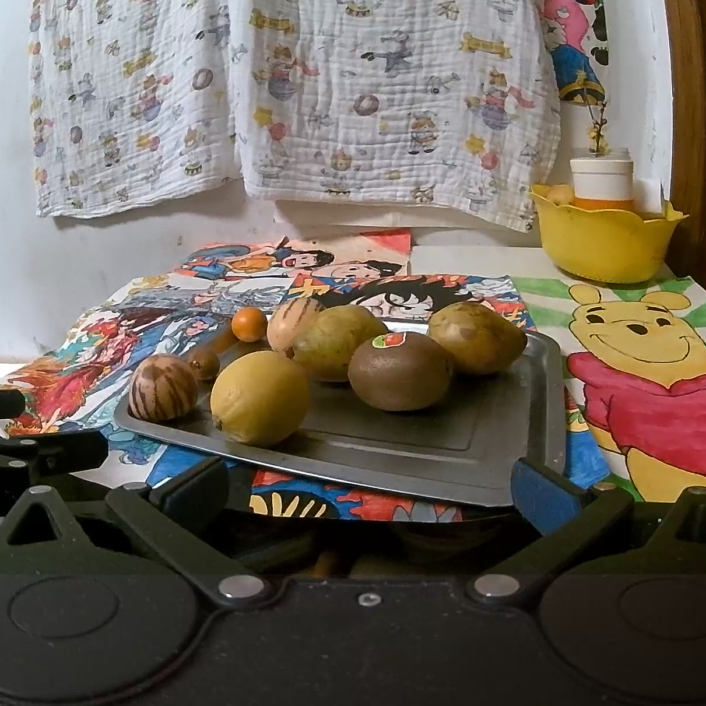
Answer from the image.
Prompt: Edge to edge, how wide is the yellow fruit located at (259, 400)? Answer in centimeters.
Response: Roughly 5.5 cm

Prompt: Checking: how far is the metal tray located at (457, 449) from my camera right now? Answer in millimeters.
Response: Roughly 247 mm

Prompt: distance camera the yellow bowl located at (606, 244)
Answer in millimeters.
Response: Roughly 433 mm

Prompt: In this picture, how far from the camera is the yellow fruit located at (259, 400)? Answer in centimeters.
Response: Roughly 23.2 cm

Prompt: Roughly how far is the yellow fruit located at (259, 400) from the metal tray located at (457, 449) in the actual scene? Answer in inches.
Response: Roughly 4.6 in

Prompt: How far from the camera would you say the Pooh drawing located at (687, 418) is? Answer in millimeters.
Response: Roughly 255 mm

